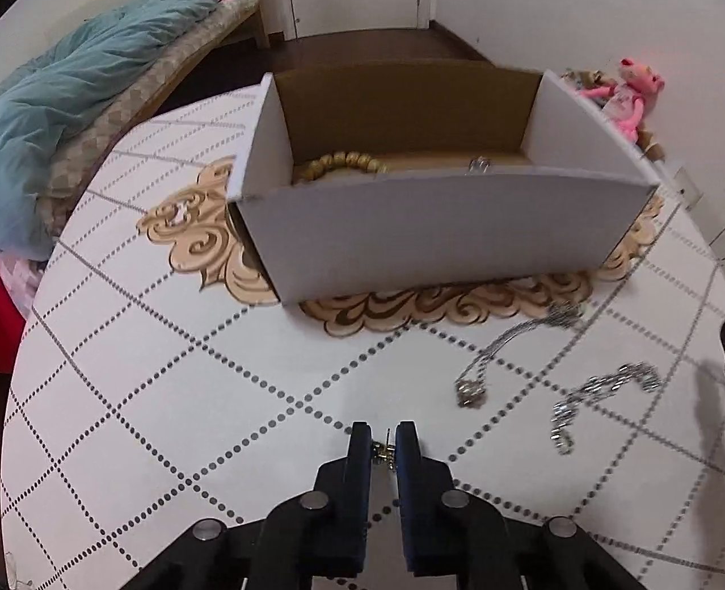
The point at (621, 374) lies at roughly 135 mm from the camera.
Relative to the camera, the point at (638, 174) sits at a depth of 119 mm.
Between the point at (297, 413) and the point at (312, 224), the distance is 77 mm.
